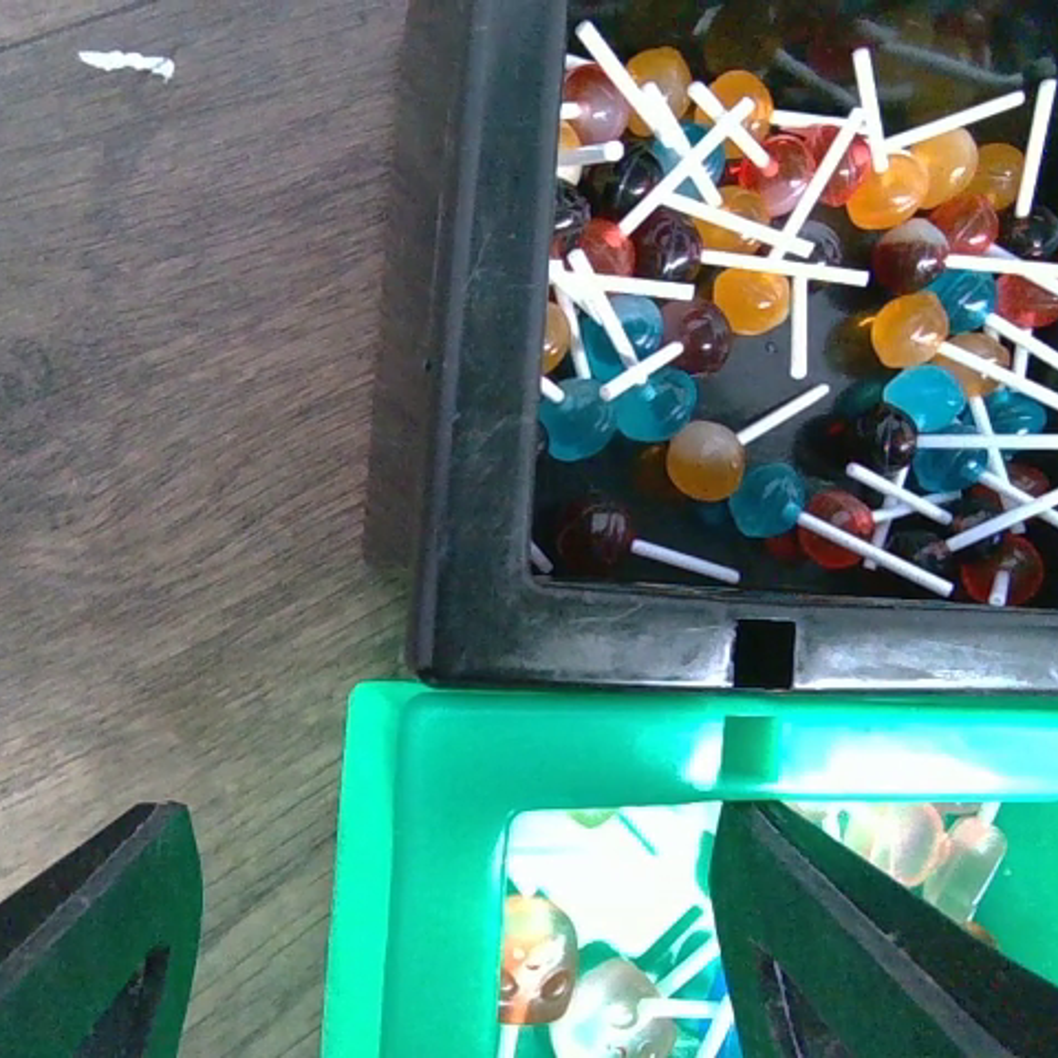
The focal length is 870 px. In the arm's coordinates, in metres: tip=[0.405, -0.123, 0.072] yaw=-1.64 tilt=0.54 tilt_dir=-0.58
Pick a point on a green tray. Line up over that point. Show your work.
Green tray: pixel (446, 765)
Going straight down, the gripper lands at: (457, 851)
Offset right in the picture ≈ -0.005 m
Offset up in the picture ≈ 0.012 m
Picture right, in the arm's axes = (cos(yaw), sin(yaw)) = (cos(-1.64), sin(-1.64)) = (-0.069, -0.998)
Picture up, in the arm's axes = (-sin(yaw), cos(yaw)) = (0.998, -0.069)
Move = offset right × picture right + offset up × picture up = -0.005 × (-0.069, -0.998) + 0.012 × (0.998, -0.069) = (0.012, 0.004) m
New position = tip + move = (0.405, -0.123) + (0.012, 0.004) = (0.417, -0.119) m
Length of the move = √(0.012² + 0.004²) = 0.013 m
Already lined up (within 0.02 m)? 0.013 < 0.02, so yes
